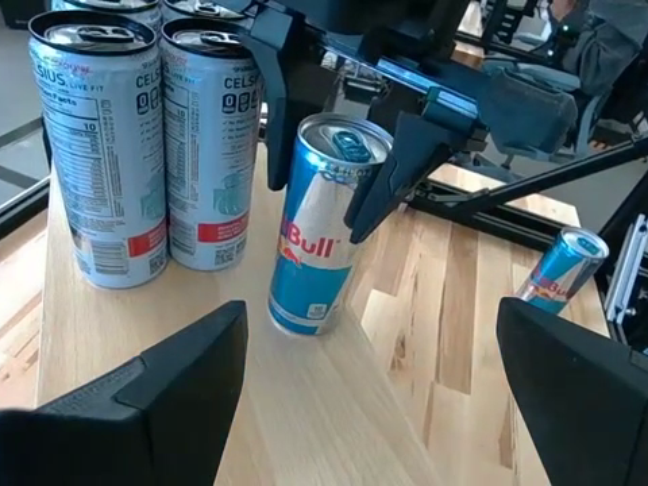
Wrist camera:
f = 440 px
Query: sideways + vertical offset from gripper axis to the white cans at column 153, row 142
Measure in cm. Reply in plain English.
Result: I'd say 10.3 centimetres to the left and 2.9 centimetres up.
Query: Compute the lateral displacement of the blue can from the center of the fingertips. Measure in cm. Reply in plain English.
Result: Around 1.7 centimetres to the left.
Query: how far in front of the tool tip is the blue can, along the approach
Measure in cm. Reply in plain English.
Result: About 12.6 centimetres.
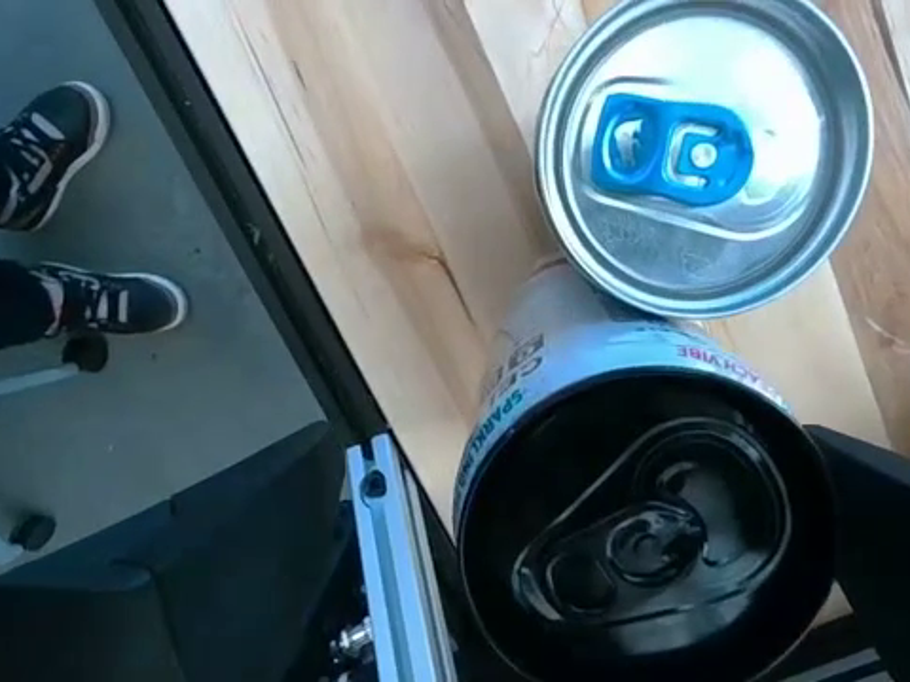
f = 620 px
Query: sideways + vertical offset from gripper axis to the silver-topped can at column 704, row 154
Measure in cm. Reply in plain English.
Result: I'd say 1.8 centimetres to the right and 4.9 centimetres up.
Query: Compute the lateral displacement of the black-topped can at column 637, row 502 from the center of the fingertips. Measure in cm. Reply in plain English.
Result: Around 0.5 centimetres to the right.
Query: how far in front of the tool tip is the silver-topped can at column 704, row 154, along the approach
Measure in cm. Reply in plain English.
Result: About 0.5 centimetres.
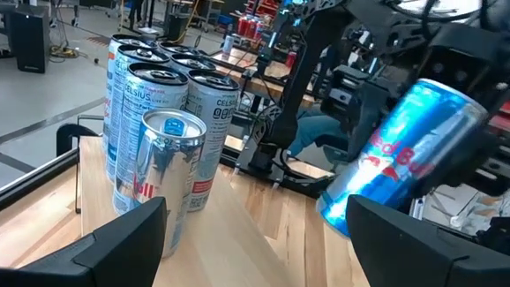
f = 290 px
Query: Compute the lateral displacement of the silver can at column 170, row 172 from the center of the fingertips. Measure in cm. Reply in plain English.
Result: Around 5.7 centimetres to the left.
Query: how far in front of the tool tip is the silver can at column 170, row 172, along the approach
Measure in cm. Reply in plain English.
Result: About 11.3 centimetres.
